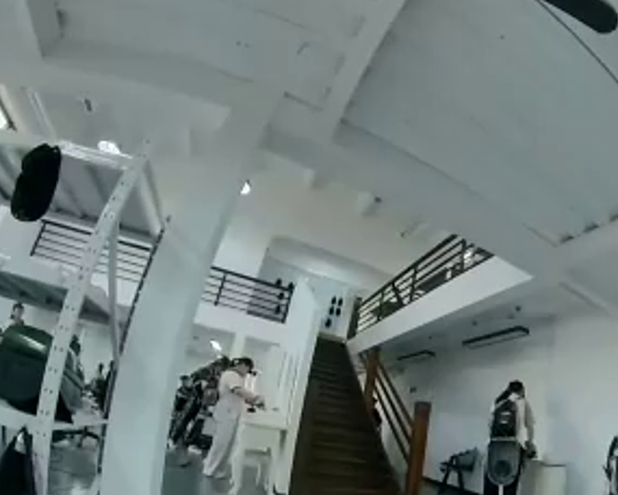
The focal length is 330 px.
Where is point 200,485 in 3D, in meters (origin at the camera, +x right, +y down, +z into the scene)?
(-1.302, 2.224, 2.954)

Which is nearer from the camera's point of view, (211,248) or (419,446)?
(211,248)

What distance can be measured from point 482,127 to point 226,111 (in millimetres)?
1464

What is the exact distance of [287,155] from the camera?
86.73 inches

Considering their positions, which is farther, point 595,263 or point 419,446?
point 419,446

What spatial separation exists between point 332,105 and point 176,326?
4.469 feet

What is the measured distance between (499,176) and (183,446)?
555.6cm

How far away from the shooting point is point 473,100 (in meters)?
1.694

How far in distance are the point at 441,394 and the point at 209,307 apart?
16.138 feet

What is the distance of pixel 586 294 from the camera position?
2258mm

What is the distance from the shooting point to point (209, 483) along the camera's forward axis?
3.060 m

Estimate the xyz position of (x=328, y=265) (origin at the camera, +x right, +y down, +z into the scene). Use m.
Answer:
(0.359, 0.343, 6.542)

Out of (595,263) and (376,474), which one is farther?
(376,474)

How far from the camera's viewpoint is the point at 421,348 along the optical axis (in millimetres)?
4828

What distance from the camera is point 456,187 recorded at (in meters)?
2.222

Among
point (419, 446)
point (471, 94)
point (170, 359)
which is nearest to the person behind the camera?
point (170, 359)

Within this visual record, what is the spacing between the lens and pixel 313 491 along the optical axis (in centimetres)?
289.6

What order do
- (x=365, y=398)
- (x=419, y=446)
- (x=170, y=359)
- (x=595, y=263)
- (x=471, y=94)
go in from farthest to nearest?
(x=365, y=398) > (x=419, y=446) > (x=595, y=263) > (x=471, y=94) > (x=170, y=359)

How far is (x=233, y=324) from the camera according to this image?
6.976 metres

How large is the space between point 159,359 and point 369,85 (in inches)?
67.03

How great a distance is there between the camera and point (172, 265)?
1.601 meters

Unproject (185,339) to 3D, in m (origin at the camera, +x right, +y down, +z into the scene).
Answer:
(-0.592, 0.393, 1.590)

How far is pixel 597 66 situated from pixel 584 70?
0.068 meters
